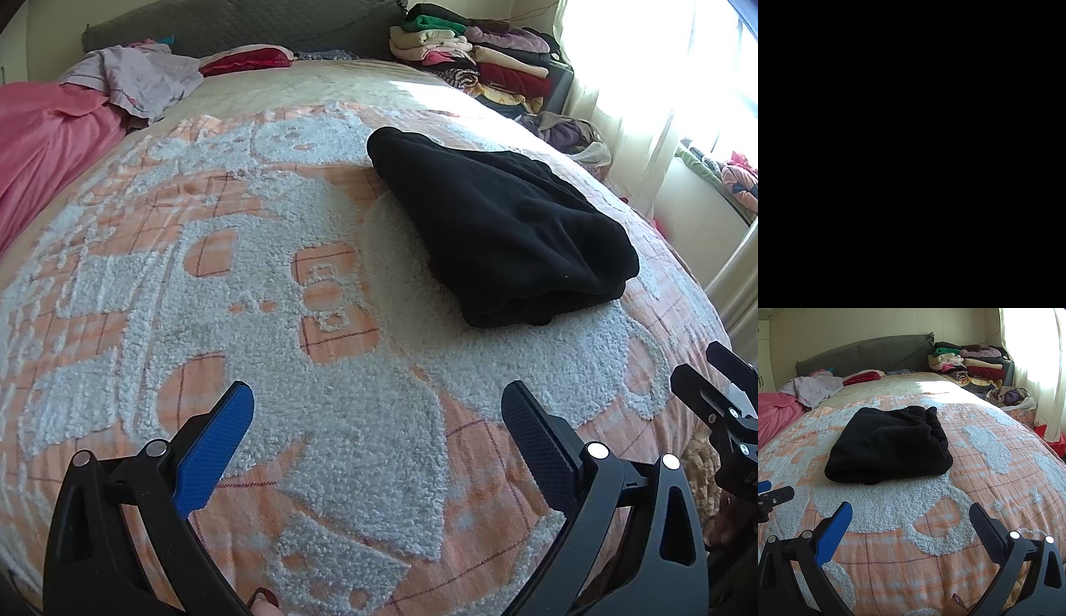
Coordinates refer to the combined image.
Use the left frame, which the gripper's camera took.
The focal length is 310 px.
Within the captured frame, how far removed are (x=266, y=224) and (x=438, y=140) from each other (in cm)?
35.0

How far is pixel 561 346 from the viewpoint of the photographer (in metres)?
0.20

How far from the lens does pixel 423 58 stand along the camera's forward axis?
3.964 ft

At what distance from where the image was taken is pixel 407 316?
0.646 ft

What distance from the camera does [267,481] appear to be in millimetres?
121

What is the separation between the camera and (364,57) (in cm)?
143.2

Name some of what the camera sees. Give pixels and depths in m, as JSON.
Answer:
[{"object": "black fleece garment", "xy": [501, 227], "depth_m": 0.183}]

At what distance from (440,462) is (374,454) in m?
0.03

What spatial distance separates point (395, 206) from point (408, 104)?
0.52m

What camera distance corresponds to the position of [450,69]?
47.45 inches

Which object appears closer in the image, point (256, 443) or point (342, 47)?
point (256, 443)

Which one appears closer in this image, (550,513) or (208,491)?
(208,491)

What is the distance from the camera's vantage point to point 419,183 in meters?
0.23

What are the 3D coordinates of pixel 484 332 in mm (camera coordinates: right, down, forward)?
(70, 16, 193)

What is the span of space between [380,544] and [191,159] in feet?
1.52

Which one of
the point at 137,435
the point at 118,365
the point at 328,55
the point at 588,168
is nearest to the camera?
the point at 137,435

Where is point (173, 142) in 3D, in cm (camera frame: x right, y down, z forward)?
(-32.2, -25.8, 35.0)

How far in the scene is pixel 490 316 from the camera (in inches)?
7.24
